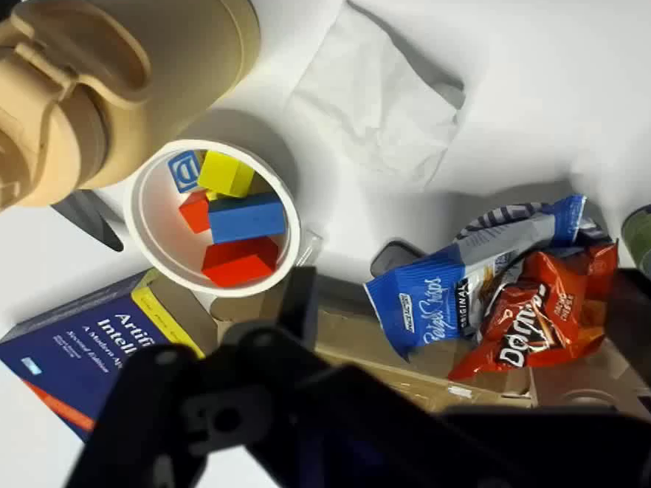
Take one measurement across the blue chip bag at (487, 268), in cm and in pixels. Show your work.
Physical size ≈ 18.0 cm
Edge pixels: (383, 329), (581, 214)
Size in the image = √((581 − 383)² + (329 − 214)²) = 229 px
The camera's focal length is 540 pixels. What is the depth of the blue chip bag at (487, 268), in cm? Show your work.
Distance = focal length × physical size / size in the image = 540 × 18.0 / 229 = 42.4 cm
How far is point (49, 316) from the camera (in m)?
0.604
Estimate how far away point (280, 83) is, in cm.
44.7
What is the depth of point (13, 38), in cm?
24.4
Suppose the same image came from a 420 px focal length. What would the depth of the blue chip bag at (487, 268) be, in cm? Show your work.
Distance = focal length × physical size / size in the image = 420 × 18.0 / 229 = 33.0 cm
